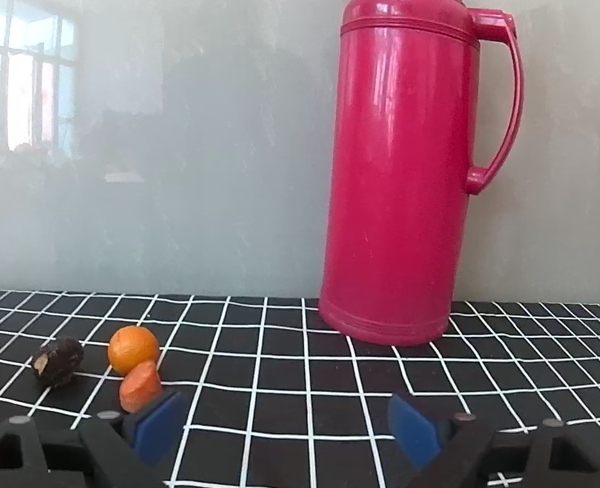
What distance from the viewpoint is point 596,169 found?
44.2 cm

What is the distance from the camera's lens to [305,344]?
34.2 cm

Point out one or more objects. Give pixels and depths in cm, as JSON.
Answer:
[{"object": "tall red thermos", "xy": [407, 146], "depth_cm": 31.5}, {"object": "dark brown fruit", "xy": [58, 360], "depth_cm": 24.2}]

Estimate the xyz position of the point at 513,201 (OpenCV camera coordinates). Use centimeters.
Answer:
(26.0, -5.8, 45.0)

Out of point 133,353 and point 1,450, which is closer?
point 1,450

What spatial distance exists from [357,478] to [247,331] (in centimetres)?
18.4

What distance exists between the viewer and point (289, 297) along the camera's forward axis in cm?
46.2

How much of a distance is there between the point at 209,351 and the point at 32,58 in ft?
1.332

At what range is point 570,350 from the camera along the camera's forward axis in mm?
347

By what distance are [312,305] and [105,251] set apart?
9.76 inches

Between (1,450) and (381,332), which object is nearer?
(1,450)

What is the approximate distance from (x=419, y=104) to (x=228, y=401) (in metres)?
0.267

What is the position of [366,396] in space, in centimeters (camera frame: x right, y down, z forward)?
(4.8, 10.8, 27.5)

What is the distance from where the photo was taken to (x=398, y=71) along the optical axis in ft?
0.989

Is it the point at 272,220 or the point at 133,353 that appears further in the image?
the point at 272,220

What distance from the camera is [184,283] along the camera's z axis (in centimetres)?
45.4

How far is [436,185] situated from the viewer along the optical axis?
32.2cm

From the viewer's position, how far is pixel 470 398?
0.274 meters
